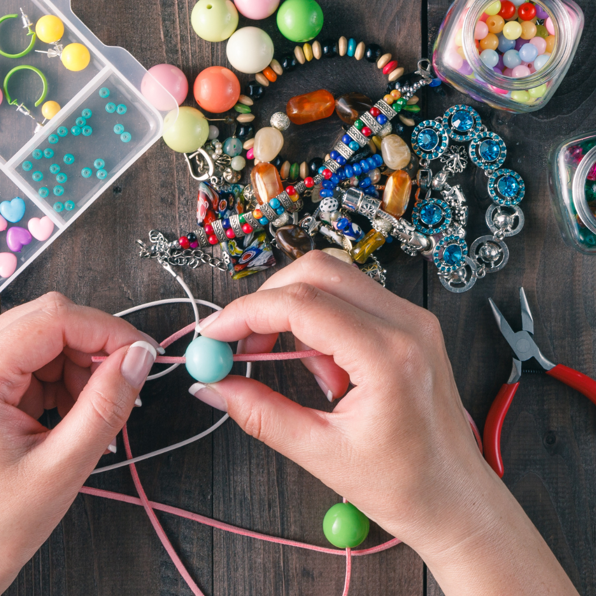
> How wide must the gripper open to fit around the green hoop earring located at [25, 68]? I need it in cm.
Around 2.0 cm
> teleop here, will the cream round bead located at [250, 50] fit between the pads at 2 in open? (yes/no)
Yes
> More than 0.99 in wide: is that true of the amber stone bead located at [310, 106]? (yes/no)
No
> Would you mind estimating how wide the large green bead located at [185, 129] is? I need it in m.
Around 0.020 m
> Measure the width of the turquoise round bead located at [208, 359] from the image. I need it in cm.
Around 1.8 cm
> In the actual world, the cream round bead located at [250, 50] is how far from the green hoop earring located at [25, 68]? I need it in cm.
Around 10.3 cm
